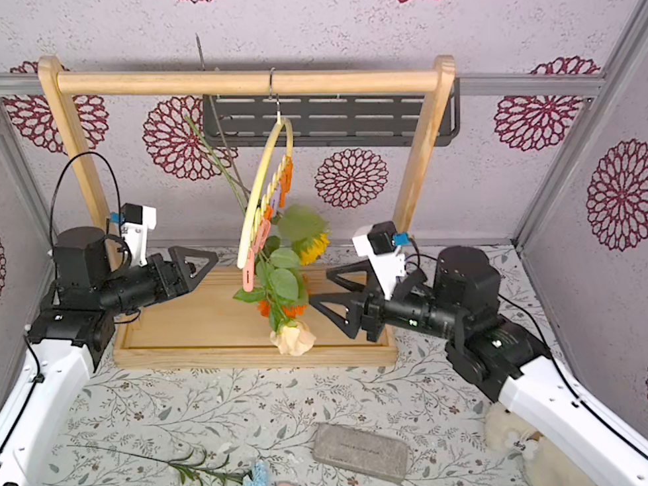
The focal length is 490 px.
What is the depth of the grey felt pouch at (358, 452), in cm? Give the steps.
Edge pixels: (308, 441), (409, 462)
Actual size ≈ 17.8 cm
Size in pixels = √((409 − 308)² + (462 − 441)²) = 103 px
Depth = focal length × actual size ÷ size in pixels = 490 × 17.8 ÷ 103 = 84.7 cm
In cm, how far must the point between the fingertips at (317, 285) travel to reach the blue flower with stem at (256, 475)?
35.5
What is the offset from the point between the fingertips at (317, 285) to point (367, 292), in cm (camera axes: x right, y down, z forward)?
5.6, 1.0, -7.1
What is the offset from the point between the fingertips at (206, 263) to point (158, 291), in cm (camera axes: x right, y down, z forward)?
-5.8, 4.3, -7.1
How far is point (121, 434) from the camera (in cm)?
92.3
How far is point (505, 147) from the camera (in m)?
1.081
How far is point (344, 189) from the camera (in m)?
1.174
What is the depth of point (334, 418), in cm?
94.5
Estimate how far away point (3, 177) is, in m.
1.057
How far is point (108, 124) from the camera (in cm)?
102.7
